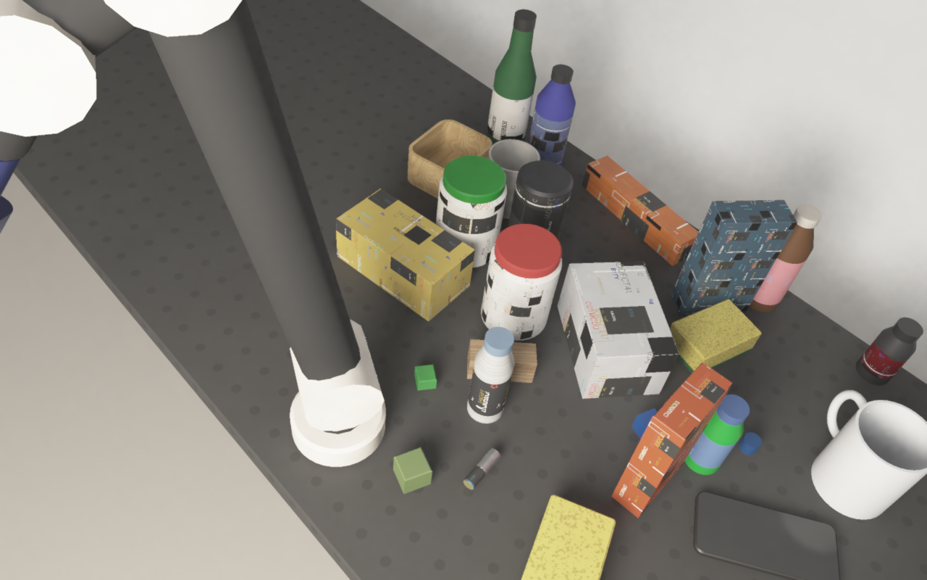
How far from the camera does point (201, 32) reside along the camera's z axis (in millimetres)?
426

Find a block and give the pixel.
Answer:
(412, 470)

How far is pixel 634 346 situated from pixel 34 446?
4.992ft

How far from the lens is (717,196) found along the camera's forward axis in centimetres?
139.1

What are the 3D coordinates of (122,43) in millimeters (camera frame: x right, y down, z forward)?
(-581, -420, 1307)

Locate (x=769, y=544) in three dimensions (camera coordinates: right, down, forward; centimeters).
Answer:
(32.0, 26.6, 80.3)

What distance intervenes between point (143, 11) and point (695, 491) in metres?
0.71

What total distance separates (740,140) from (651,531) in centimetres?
75.6

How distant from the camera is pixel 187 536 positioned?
1668 mm

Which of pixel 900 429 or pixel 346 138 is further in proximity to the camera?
pixel 346 138

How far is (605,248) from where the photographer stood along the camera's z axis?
1.08 metres

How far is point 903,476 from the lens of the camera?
768mm

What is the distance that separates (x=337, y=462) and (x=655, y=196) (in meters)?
0.59

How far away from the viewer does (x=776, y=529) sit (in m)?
0.81

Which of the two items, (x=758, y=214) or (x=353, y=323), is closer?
(x=353, y=323)

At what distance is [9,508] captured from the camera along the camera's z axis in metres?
1.67

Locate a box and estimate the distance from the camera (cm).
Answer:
(732, 254), 92.9 cm

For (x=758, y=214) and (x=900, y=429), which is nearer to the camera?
(x=900, y=429)

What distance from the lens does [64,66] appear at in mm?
436
